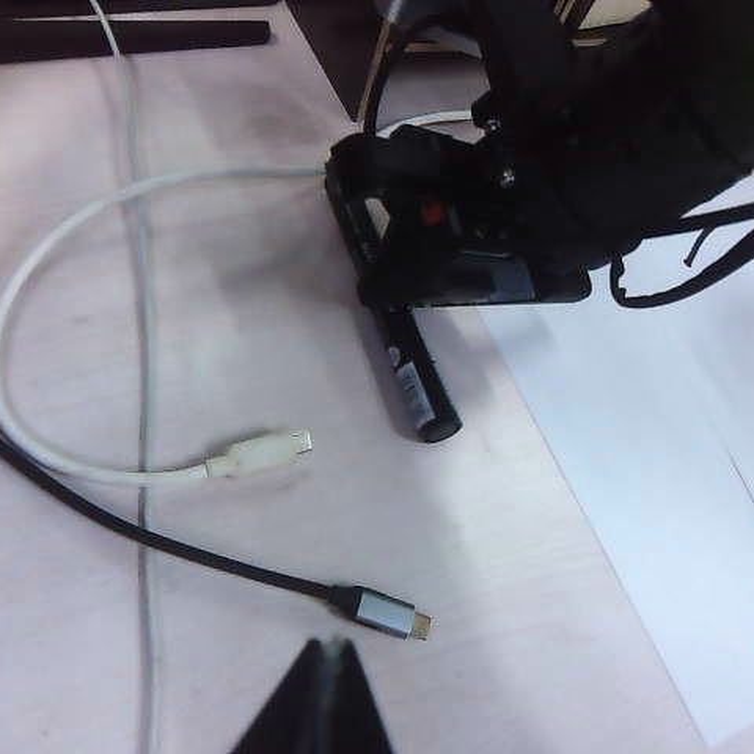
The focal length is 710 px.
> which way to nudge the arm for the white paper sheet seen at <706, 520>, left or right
right
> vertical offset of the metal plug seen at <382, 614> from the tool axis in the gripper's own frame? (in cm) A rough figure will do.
11 centimeters down
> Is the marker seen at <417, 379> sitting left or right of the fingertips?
right
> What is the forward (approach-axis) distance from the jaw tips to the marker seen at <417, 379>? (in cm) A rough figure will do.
18 centimeters
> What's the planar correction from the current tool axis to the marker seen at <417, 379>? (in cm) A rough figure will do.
1 centimeter to the right; 6 centimeters down
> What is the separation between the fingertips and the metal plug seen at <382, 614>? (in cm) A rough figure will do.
16 centimeters
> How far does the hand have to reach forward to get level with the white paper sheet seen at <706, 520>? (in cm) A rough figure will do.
18 centimeters
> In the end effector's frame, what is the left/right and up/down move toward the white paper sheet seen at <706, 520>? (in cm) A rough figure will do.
14 centimeters to the right; 12 centimeters down
